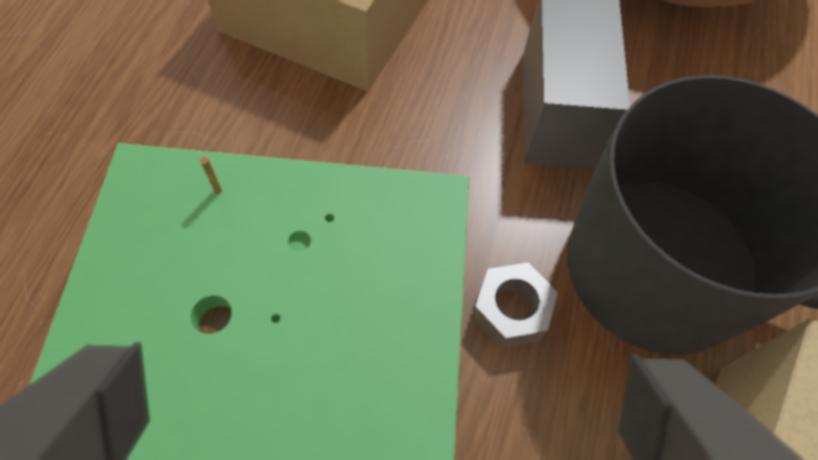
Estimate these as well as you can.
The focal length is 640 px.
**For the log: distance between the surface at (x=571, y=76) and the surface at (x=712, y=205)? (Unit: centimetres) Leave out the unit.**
9.8

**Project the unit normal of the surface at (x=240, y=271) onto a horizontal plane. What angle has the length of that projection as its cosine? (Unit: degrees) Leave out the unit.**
90

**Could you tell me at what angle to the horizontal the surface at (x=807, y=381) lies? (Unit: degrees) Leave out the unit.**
0

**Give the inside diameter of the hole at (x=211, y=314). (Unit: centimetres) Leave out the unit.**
1.8

